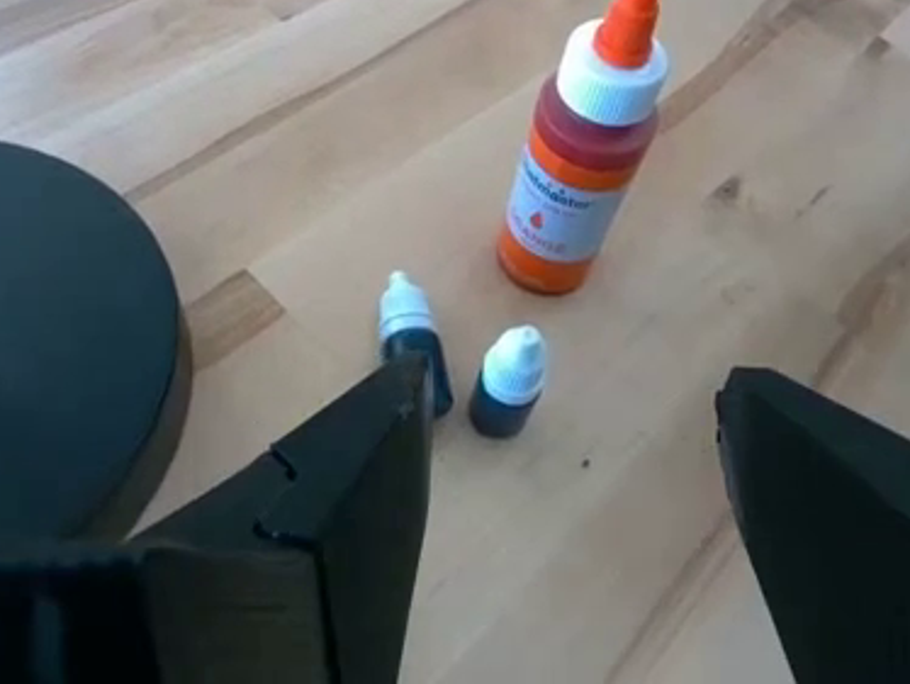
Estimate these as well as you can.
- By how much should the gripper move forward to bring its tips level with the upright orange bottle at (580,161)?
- About 5 inches, forward only.
